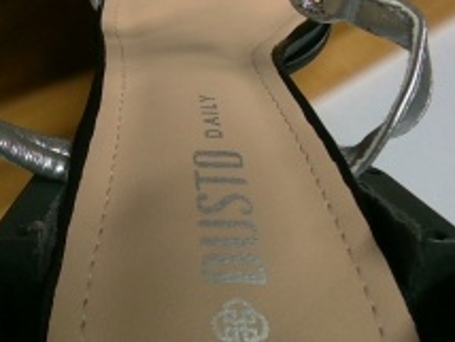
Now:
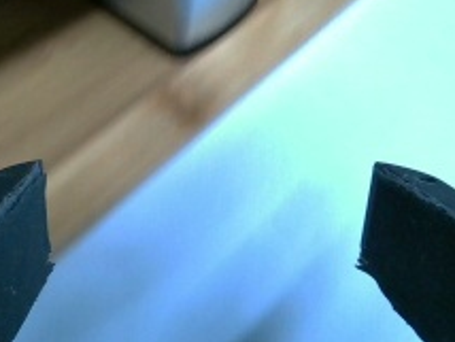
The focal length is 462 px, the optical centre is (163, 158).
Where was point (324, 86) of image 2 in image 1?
[359, 114]
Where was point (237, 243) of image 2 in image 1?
hidden
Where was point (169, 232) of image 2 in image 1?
hidden
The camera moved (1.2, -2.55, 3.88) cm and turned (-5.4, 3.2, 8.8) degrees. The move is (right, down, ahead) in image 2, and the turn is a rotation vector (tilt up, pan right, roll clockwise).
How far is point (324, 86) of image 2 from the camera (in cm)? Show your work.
Same point in image 1: (359, 114)
Lens distortion: small
Corrected for the turn = (359, 114) rotated by (5.4, -3.2, -8.8) degrees = (320, 44)
Disparity in y = 44 - 86 = -42 px
Pixels from centre = 44 - 158 = -114 px
Depth = (focal length · move down - pixels from centre · move ahead) / disparity = (462 · (-2.55) - (-114) · 3.88) / (-42) = (-1178.1 - (-442.32)) / (-42) = -735.78 / (-42) = 17.5 cm
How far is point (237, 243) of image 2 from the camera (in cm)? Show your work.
Same point in image 1: hidden, so can't triangulate
Estimated depth ≈ 14.2 cm
